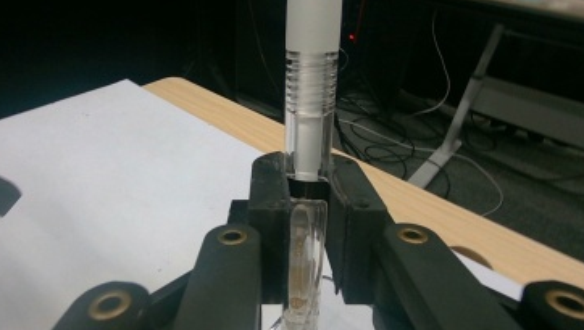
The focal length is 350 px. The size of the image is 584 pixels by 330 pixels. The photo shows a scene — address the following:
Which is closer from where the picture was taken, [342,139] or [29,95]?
[29,95]

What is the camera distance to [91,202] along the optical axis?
343 mm

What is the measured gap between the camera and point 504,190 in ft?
4.712

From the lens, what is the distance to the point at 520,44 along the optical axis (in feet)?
4.429

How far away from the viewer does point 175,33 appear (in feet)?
4.201

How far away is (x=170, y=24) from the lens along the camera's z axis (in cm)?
124.7

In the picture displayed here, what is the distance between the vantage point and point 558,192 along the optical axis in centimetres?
146.1

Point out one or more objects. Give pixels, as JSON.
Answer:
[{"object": "clear pen", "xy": [310, 131]}]

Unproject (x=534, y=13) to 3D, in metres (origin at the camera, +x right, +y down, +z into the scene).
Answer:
(0.568, -0.356, 0.849)

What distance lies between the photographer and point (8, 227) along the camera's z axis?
0.307 meters

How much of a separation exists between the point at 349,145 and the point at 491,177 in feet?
1.946

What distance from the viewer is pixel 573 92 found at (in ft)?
4.342

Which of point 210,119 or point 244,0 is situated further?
point 244,0

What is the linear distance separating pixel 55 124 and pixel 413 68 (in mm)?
1733

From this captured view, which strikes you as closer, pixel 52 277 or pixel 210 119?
pixel 52 277

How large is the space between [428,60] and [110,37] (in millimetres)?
1436

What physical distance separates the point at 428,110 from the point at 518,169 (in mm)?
512

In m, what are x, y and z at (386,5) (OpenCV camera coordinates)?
(0.446, -0.760, 1.682)
